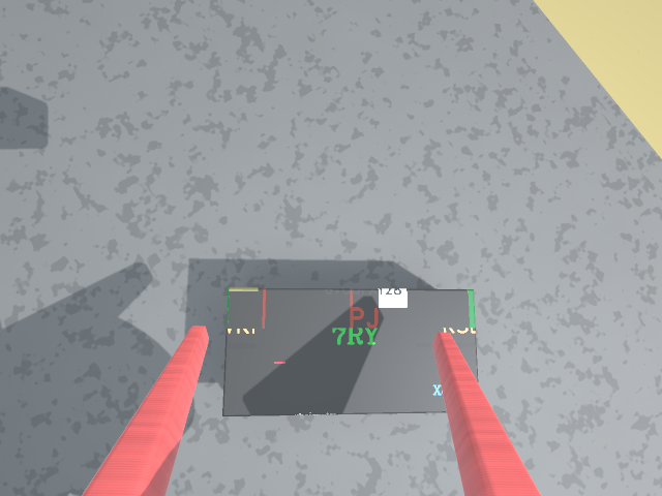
- Determine whether the point at (139,102) or the box at pixel (340,349) is closer to the camera.
- the box at pixel (340,349)
- Determine whether the point at (188,322) or the point at (416,22) is closer to the camera.
- the point at (188,322)
- Quick one: depth of the point at (69,128)?
- 8.7 in
- Please report the distance between the lens and the point at (289,7).
- 9.5 in
- How far does the box at pixel (340,349) sit from the point at (491,352)?
- 4.2 in
